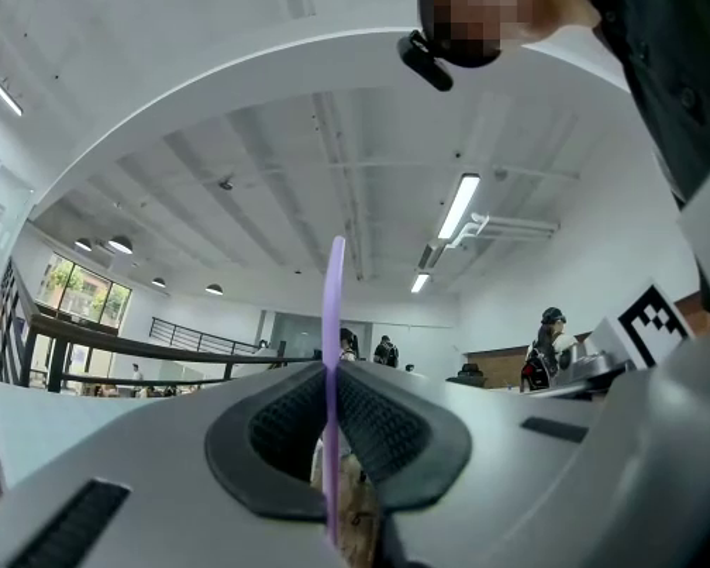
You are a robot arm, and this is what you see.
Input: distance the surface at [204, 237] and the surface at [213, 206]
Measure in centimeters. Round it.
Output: 148 cm
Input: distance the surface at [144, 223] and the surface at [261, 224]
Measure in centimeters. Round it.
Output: 343 cm
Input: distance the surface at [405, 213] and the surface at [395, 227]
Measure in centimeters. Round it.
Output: 44 cm
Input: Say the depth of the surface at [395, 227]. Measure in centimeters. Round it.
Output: 384 cm
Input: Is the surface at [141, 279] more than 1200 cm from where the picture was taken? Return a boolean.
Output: False
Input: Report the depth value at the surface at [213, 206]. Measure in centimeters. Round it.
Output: 373 cm
